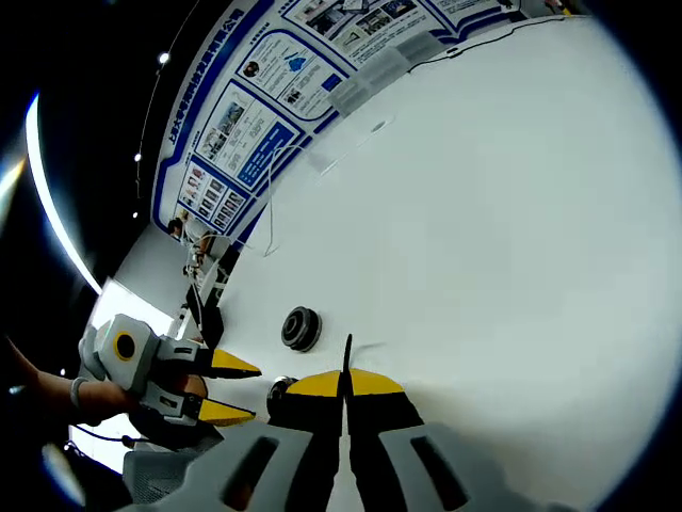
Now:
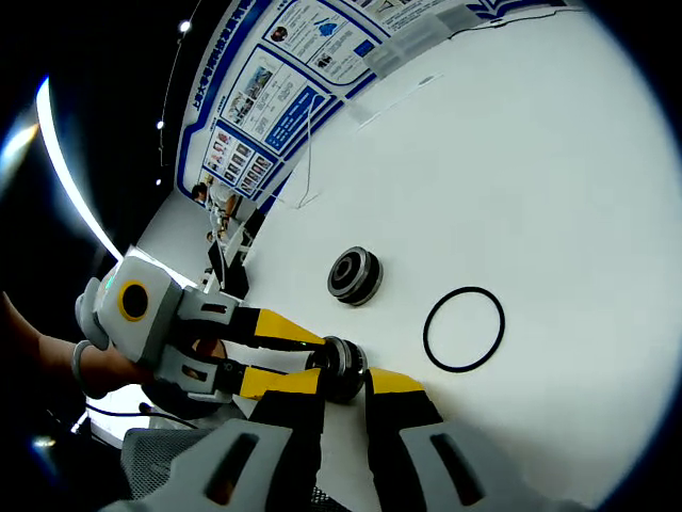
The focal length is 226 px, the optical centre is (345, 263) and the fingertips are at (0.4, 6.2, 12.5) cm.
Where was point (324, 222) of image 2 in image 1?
[284, 275]
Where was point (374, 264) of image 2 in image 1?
[313, 320]
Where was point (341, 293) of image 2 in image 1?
[290, 343]
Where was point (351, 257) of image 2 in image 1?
[296, 315]
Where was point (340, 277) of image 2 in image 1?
[289, 331]
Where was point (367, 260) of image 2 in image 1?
[307, 318]
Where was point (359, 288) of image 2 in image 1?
[303, 339]
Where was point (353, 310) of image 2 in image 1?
[301, 355]
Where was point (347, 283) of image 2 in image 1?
[294, 335]
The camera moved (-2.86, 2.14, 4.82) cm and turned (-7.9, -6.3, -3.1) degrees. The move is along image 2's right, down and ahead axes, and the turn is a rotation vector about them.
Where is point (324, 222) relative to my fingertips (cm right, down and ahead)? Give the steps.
In image 1: (284, 275)
Lens distortion: too large to triangulate
Depth: about 30.6 cm
Right of the camera = (x - centre x) * depth / focal length = (324 - 345) * 30.6 / 226 = -2.8 cm
Down from the camera = (y - centre y) * depth / focal length = (222 - 263) * 30.6 / 226 = -5.6 cm
Offset = (right, down, depth) - fingertips = (-2.8, -5.6, 30.6) - (0.4, 6.2, 12.5) = (-3.2, -11.8, 18.1) cm
Between the fingers? no
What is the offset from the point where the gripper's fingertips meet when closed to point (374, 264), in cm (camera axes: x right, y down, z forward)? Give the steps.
In image 1: (313, 320)
Lens distortion: small
With the camera's turn undone = (313, 320) rotated by (7.9, 6.3, 3.1) degrees = (336, 286)
Shift in x = 336 - 374 = -38 px
Pixels from centre = 336 - 345 = -9 px
Depth = (focal length * move right - pixels from centre * move ahead) / shift = (226 * (-2.86) - (-9) * 4.82) / (-38) = (-646.36 - (-43.38)) / (-38) = -602.98 / (-38) = 15.9 cm
Right of the camera = (x - centre x) * depth / focal length = (374 - 345) * 15.9 / 226 = 2.0 cm
Down from the camera = (y - centre y) * depth / focal length = (264 - 263) * 15.9 / 226 = 0.1 cm
Offset = (right, down, depth) - fingertips = (2.0, 0.1, 15.9) - (0.4, 6.2, 12.5) = (1.6, -6.1, 3.4) cm
Between the fingers? no
